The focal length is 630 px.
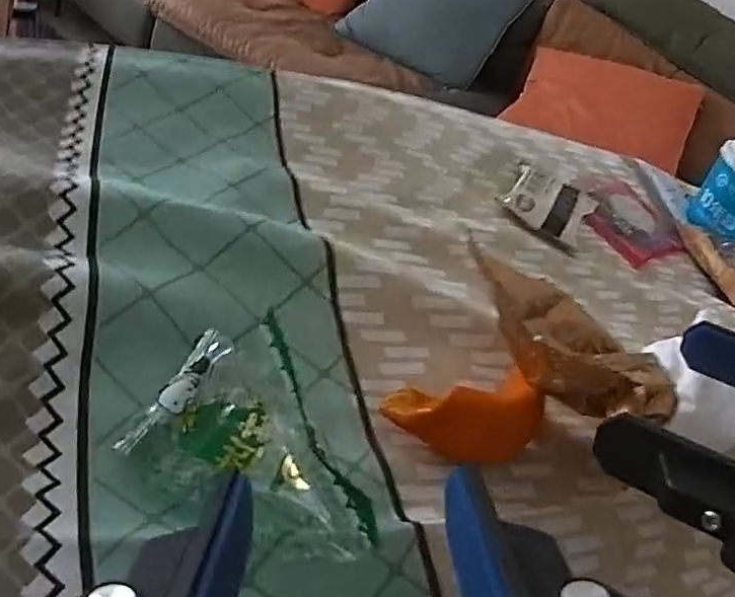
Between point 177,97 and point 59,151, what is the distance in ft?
0.223

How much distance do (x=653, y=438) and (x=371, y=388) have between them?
3.51 inches

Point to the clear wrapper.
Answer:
[231, 439]

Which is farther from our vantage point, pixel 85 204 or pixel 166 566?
pixel 85 204

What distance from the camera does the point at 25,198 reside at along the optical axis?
0.180m

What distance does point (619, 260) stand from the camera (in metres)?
0.326

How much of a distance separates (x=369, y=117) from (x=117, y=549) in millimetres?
250

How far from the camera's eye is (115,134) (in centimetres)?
23.7

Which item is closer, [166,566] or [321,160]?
[166,566]

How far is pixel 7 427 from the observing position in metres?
0.137

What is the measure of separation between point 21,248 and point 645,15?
1570mm

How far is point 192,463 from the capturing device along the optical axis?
0.150 metres

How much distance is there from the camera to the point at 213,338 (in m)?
0.182

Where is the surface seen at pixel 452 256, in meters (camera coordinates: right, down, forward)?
(0.036, -0.018, 0.262)

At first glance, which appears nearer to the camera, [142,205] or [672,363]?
[142,205]

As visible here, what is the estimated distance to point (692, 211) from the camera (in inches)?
16.70

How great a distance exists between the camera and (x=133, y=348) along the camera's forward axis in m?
0.168

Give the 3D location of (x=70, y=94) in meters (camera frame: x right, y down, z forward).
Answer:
(-0.128, -0.090, 0.240)
